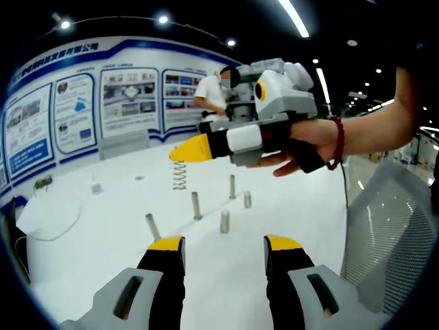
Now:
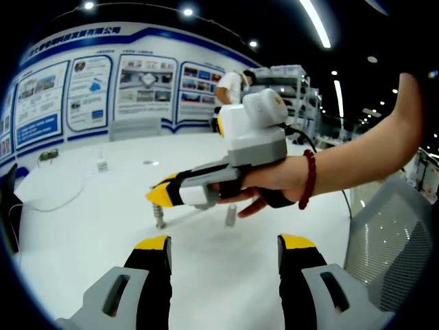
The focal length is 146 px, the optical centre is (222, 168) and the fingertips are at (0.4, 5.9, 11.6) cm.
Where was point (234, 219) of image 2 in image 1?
[228, 225]
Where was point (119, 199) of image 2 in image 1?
[117, 219]
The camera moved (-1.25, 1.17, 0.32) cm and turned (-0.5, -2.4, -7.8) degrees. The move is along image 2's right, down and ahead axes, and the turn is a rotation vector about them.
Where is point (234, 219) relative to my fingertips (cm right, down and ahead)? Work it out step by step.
Match in image 1: (228, 225)
Lens distortion: small
Without the rotation = (228, 225) rotated by (0.5, 2.4, 7.8) degrees = (226, 224)
Shift in x = 226 − 234 = -8 px, too small to triangulate
Estimated depth ≈ 24.4 cm
Right of the camera ≈ 2.1 cm
Down from the camera ≈ 8.9 cm
Offset = (right, down, depth) − fingertips = (2.1, 8.9, 24.4) − (0.4, 5.9, 11.6) = (1.7, 3.0, 12.8) cm
Between the fingers? no
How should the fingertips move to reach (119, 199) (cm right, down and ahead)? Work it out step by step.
Match in image 1: (117, 219)
Lens distortion: too large to triangulate
Estimated depth ≈ 25.5 cm
Right of the camera ≈ -22.3 cm
Down from the camera ≈ 6.8 cm
Offset = (right, down, depth) − fingertips = (-22.3, 6.8, 25.5) − (0.4, 5.9, 11.6) = (-22.7, 0.9, 13.9) cm
Between the fingers? no
